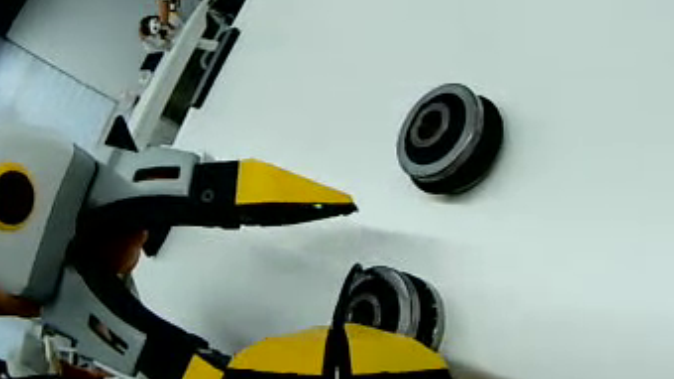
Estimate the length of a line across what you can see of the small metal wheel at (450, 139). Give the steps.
Actual size ≈ 4.0 cm
Endpoints: (412, 178), (488, 102)
Apparent size = √((488 − 412)² + (178 − 102)²) = 107 px
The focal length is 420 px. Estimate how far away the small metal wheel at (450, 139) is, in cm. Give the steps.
Depth = focal length × actual size ÷ apparent size = 420 × 4.0 ÷ 107 = 15.7 cm
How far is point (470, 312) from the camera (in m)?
0.13
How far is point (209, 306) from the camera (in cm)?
28.8
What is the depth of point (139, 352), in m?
0.14
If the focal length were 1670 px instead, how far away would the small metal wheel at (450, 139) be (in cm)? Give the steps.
Depth = focal length × actual size ÷ apparent size = 1670 × 4.0 ÷ 107 = 62.4 cm
